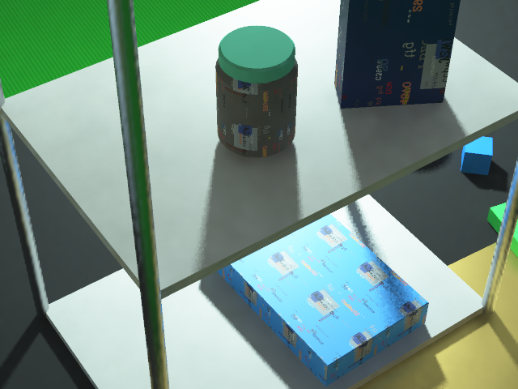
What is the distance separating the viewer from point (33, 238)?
104.8cm

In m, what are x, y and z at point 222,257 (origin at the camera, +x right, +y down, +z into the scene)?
(-0.029, 0.049, 0.791)

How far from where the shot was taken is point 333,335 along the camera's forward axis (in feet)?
3.471

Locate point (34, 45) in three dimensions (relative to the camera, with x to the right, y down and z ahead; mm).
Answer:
(-599, -396, 2722)

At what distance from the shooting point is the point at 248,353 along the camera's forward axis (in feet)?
3.561

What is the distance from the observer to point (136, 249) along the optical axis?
0.721 m

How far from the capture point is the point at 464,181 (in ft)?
4.247

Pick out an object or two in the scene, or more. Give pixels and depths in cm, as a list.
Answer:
- box [327,297]: 109.4 cm

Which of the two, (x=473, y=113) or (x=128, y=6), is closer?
(x=128, y=6)

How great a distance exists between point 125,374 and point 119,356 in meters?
0.024

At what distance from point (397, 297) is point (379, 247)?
0.370 ft

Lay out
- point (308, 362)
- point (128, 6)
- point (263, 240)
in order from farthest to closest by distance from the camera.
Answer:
point (308, 362) → point (263, 240) → point (128, 6)

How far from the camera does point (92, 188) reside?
84.5 centimetres

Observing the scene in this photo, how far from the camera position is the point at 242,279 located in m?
1.115

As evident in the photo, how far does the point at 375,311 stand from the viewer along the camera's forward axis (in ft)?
3.546

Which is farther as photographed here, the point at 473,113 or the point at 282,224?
the point at 473,113

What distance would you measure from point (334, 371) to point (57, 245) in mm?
378

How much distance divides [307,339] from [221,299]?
130mm
